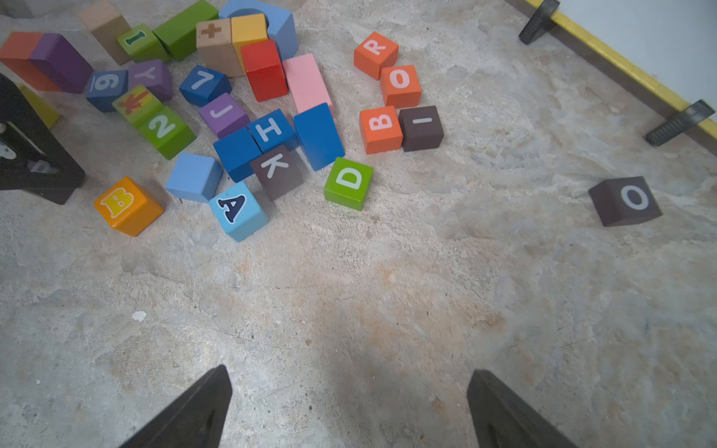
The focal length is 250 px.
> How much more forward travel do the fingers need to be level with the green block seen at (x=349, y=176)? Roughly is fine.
129 millimetres
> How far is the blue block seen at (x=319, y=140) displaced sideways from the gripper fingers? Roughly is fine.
left by 25 millimetres
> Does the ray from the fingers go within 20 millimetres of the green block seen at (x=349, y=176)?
no
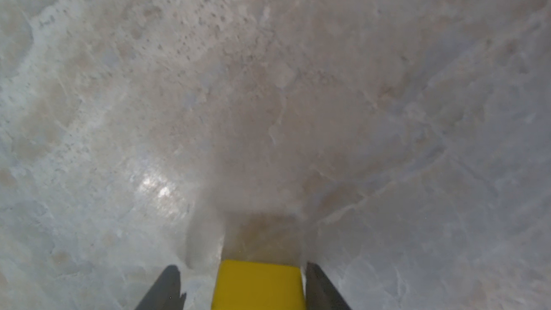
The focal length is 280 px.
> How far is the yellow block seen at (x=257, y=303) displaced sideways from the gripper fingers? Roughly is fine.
right by 4 millimetres
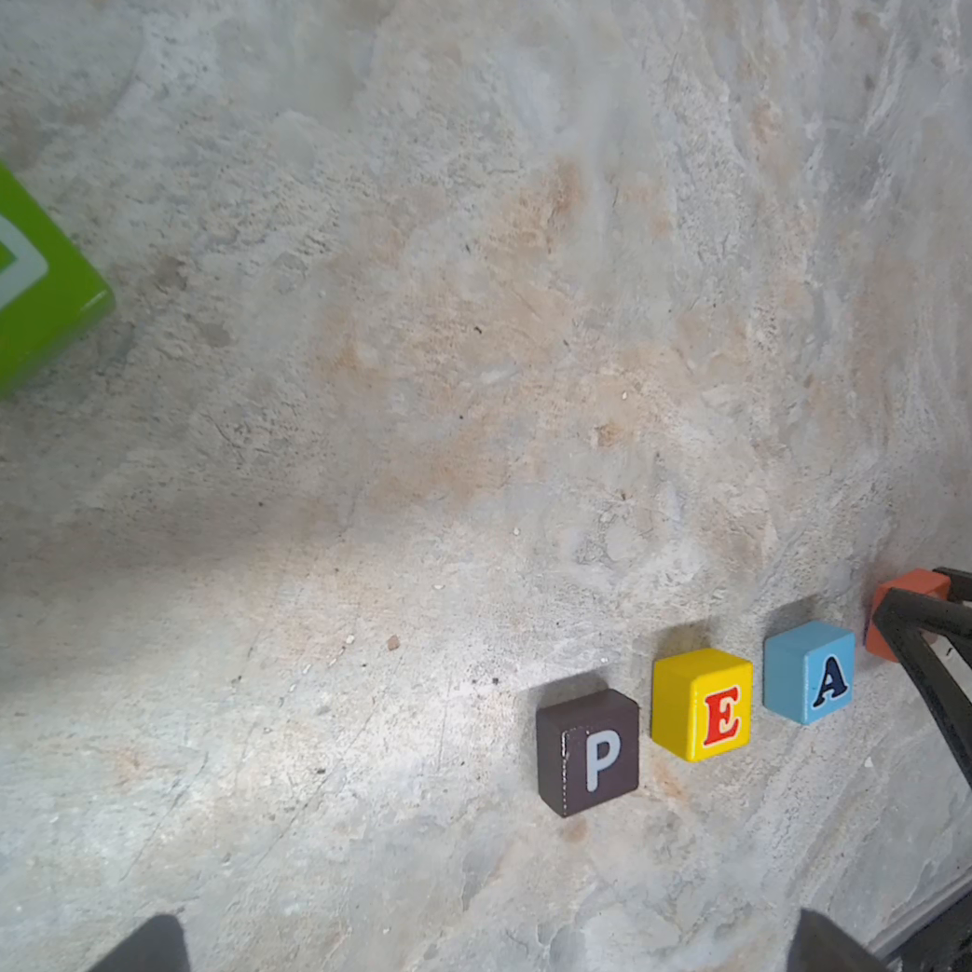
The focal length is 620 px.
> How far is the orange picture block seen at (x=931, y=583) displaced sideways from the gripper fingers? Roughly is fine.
right by 188 millimetres
